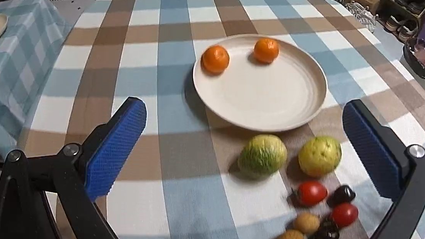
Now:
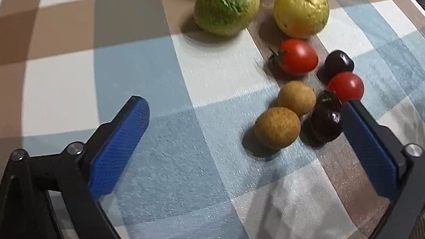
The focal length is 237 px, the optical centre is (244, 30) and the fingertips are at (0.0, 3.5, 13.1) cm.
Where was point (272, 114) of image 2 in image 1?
[286, 236]
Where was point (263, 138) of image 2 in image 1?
out of view
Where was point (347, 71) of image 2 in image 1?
[348, 202]
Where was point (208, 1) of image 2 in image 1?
[249, 160]
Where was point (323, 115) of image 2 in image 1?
[322, 234]
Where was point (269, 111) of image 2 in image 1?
[285, 233]
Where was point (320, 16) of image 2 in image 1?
[331, 165]
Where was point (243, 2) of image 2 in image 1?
[274, 161]
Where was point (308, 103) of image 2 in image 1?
[312, 228]
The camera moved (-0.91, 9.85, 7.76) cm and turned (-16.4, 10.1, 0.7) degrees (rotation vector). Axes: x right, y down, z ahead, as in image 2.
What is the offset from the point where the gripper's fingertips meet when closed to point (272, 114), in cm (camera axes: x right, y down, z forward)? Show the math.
Match in image 1: (286, 236)
Lens distortion: too large to triangulate
Depth ≈ 15.1 cm
Right of the camera ≈ 1.9 cm
Down from the camera ≈ 5.7 cm
Offset = (right, down, depth) - fingertips = (1.9, 5.7, 15.1) - (0.0, 3.5, 13.1) = (1.9, 2.2, 2.0) cm
Would the fingertips close on that exact spot? no
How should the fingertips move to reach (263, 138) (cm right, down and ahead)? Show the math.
Match in image 1: out of view, so can't triangulate
Depth ≈ 14.7 cm
Right of the camera ≈ 1.3 cm
Down from the camera ≈ 7.3 cm
Offset = (right, down, depth) - fingertips = (1.3, 7.3, 14.7) - (0.0, 3.5, 13.1) = (1.3, 3.8, 1.6) cm
Would the fingertips close on that exact spot? no
